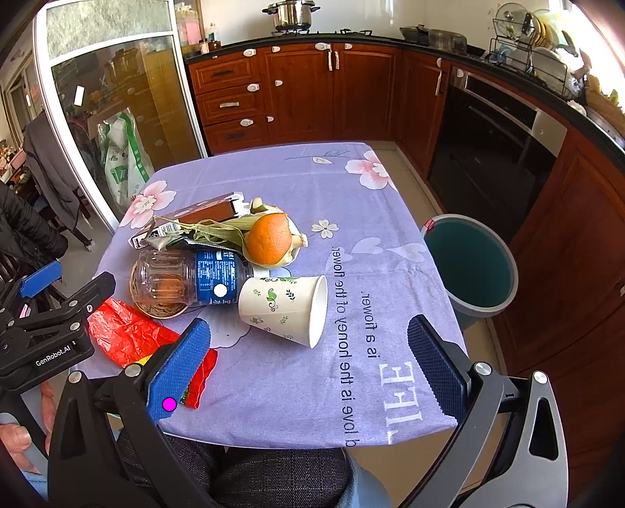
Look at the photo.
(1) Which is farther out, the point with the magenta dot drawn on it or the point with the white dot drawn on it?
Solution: The point with the white dot drawn on it.
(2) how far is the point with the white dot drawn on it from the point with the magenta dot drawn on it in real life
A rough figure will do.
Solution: I get 19 centimeters.
